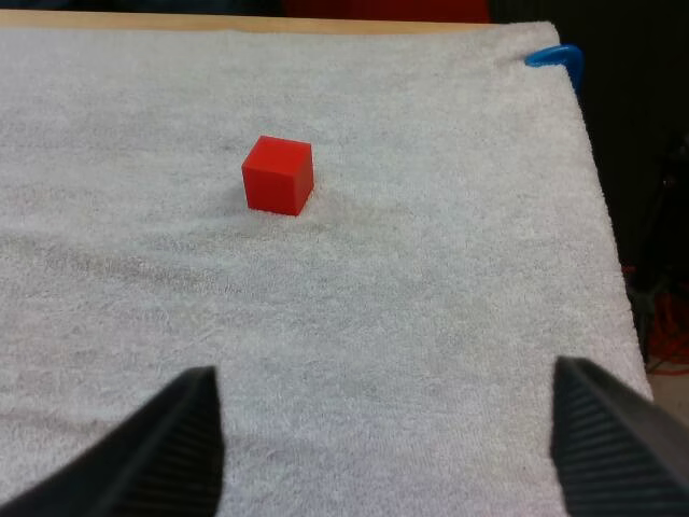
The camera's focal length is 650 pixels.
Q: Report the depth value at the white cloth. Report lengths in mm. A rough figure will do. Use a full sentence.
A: The camera sees the white cloth at a depth of 404 millimeters.
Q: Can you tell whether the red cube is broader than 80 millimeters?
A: No
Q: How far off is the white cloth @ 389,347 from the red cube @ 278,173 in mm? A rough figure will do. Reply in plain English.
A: Straight-line distance, the red cube @ 278,173 to the white cloth @ 389,347: 150 millimeters.
